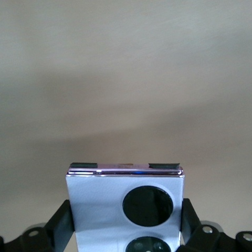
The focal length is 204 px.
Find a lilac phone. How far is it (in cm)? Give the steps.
Location: (125, 208)
Edge pixels: (71, 207), (181, 207)
Size in the image = 181 − 71 = 110 px
Physical size ≈ 7.3 cm
Depth = focal length × physical size ÷ size in the image = 204 × 7.3 ÷ 110 = 13.5 cm
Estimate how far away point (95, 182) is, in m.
0.127
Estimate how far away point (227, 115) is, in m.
0.285
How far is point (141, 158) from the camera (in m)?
0.279
